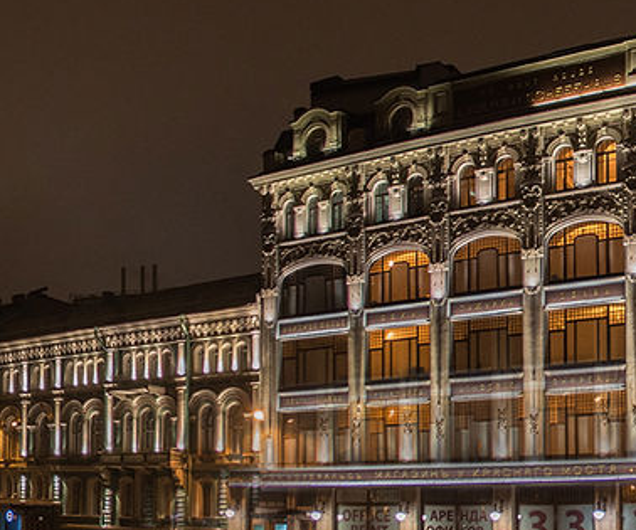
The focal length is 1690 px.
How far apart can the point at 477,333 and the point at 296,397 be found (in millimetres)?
11258

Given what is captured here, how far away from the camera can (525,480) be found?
65.6 meters

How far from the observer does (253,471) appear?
7823 centimetres

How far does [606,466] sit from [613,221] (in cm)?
920

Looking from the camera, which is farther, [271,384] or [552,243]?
[271,384]

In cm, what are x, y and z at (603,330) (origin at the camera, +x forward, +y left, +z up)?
(6419, -1088, -252)

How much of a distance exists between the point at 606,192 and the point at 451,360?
10.8m

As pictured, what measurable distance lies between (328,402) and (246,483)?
6.39 meters

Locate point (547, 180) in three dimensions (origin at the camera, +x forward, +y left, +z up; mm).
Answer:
(66079, -9035, 3300)

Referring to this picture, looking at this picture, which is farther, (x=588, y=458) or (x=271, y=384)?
(x=271, y=384)

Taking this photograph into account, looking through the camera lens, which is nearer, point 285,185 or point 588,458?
point 588,458

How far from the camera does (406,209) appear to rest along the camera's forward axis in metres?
72.4

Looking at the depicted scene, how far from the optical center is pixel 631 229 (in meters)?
62.5

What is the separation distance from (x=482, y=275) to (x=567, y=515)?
10.7 m

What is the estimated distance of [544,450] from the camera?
6564cm

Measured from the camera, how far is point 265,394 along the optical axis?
78580 mm

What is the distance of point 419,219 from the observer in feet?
234

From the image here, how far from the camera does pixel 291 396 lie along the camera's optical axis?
3046 inches

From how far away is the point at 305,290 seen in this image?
77825 mm

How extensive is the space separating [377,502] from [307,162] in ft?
52.0

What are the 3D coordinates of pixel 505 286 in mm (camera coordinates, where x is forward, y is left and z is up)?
(68217, -7589, -892)
